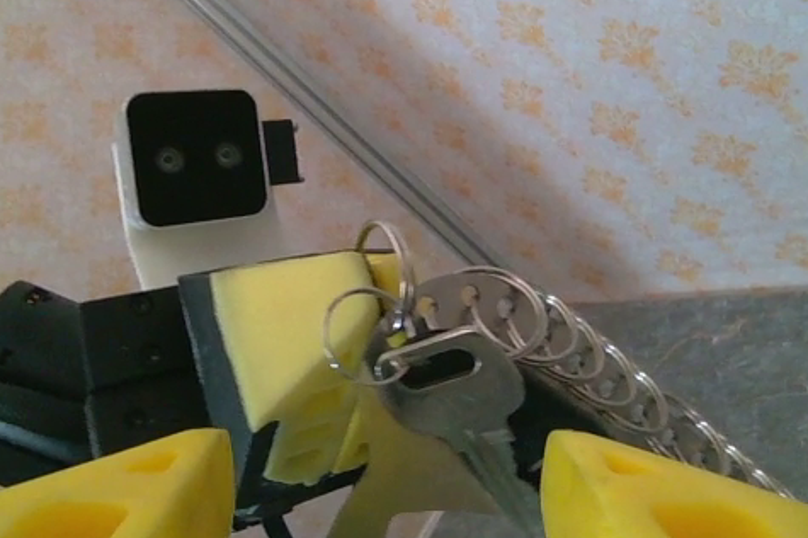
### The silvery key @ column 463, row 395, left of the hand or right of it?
right

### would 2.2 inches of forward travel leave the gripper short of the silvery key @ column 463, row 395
no

